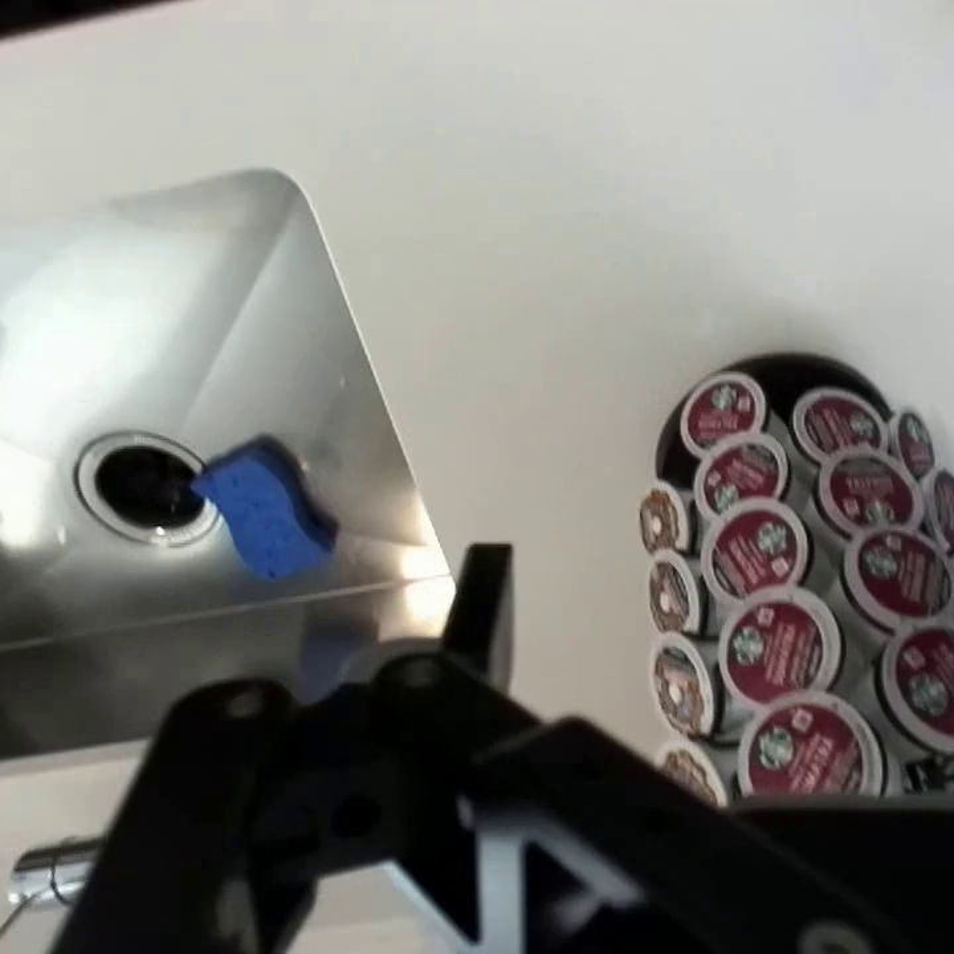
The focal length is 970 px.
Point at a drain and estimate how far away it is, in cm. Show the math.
Location: (138, 468)
Opposite edges: (77, 469), (210, 505)
Span in pixels = sqrt((210 - 77)^2 + (505 - 469)^2) = 138 px
Actual span ≈ 11.0 cm
Distance = focal length * actual span / span in pixels = 970 * 11.0 / 138 = 77.3 cm
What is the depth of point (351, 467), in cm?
80.9
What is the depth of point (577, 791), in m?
0.087
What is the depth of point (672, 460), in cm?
53.6
